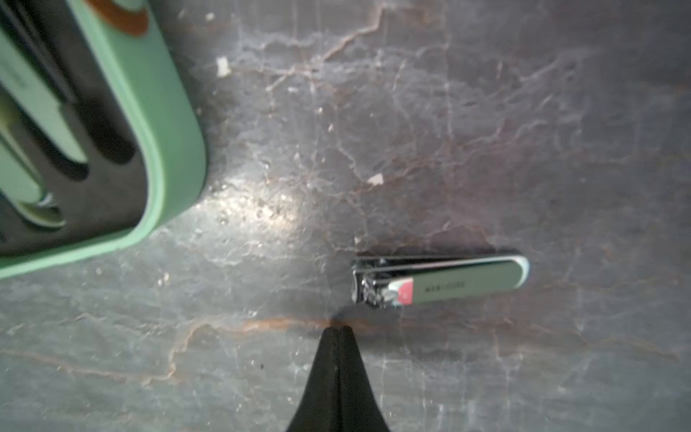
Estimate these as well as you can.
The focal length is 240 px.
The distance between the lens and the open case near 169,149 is 66 mm.
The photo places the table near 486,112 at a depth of 68 mm.
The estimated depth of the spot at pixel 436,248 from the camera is 83 mm.
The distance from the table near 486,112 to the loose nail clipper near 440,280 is 48 mm.
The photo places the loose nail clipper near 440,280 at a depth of 77 mm.
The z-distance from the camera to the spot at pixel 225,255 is 91 mm.
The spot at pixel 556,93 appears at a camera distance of 65 mm.
